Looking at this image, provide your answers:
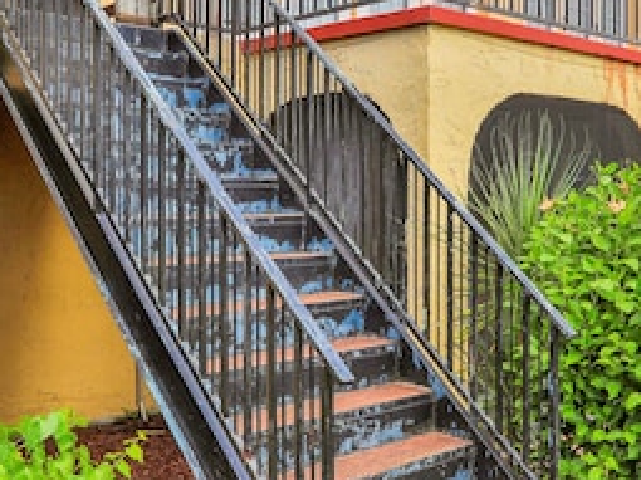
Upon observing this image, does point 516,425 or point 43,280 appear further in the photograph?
point 43,280

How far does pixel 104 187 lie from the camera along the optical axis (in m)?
4.34

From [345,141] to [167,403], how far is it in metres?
2.23

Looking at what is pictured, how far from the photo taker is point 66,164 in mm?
4628

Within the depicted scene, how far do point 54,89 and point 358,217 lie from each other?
72.8 inches

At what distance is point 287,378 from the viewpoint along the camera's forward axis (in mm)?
4251

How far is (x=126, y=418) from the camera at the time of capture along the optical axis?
24.1 feet

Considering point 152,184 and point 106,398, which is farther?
point 106,398

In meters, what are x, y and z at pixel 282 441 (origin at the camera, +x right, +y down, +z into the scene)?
(-0.14, 0.85, 3.83)

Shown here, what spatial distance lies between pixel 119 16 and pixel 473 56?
101 inches

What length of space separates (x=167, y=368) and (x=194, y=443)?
16.1 inches

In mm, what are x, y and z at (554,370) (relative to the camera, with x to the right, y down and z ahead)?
(1065, 591, 3844)

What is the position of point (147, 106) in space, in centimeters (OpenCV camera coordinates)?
(-79, -63, 408)

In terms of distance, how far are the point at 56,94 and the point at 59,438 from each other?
276cm

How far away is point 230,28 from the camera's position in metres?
6.06

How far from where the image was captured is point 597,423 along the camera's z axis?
156 inches

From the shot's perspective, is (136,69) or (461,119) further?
(461,119)

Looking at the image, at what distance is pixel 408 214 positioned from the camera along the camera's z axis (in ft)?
17.5

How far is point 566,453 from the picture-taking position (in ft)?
13.6

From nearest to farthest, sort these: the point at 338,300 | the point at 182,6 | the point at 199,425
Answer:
1. the point at 199,425
2. the point at 338,300
3. the point at 182,6

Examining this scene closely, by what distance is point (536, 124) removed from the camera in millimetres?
6051

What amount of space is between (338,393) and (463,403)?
763 mm

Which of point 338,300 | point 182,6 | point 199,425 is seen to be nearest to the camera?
point 199,425
